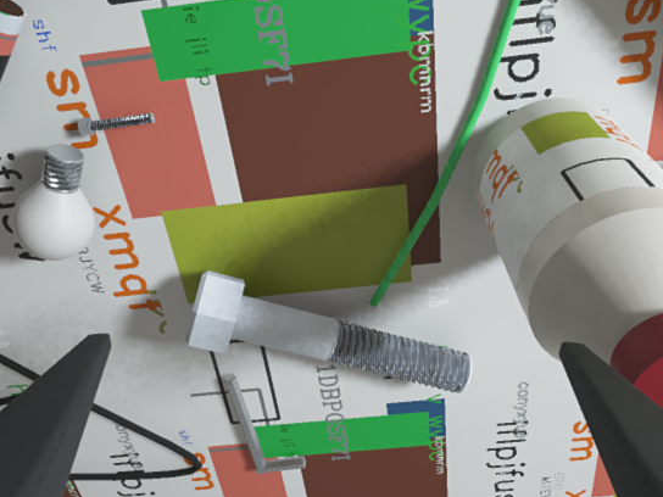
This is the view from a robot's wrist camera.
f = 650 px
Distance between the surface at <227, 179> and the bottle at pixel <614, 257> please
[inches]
roughly 6.1 in

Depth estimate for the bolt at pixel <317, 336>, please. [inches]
roughly 11.1 in

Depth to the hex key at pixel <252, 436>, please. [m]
roughly 0.340 m

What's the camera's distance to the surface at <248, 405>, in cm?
roughly 33.5 cm

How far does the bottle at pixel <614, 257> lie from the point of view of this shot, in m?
roughly 0.173 m

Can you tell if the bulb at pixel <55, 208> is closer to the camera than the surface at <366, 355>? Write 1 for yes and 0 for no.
1

